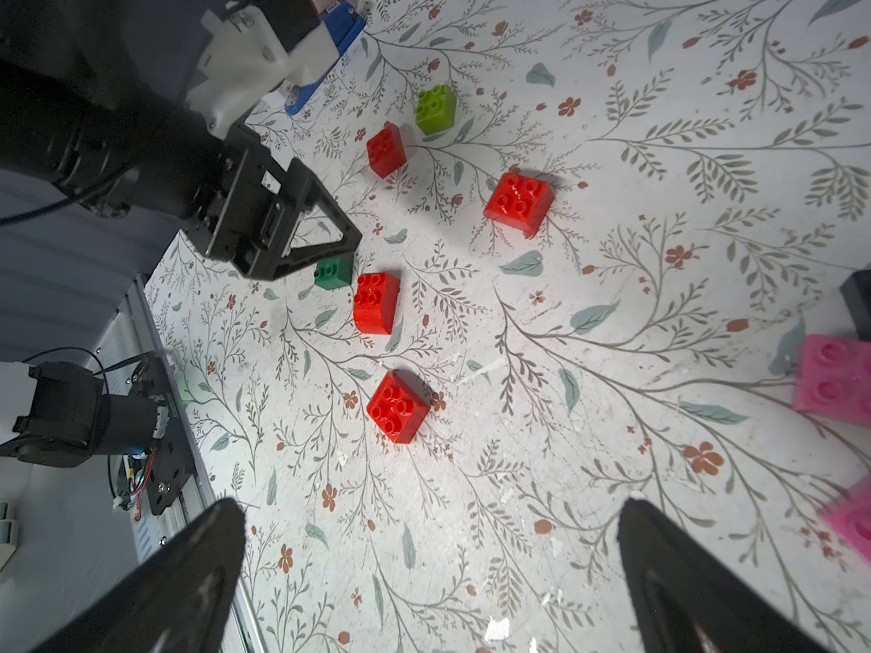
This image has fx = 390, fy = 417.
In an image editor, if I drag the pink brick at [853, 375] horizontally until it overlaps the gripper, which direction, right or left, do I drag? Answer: left
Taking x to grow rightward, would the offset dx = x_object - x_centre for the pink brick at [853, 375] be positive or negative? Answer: positive
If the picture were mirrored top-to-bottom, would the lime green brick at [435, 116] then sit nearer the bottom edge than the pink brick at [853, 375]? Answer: yes
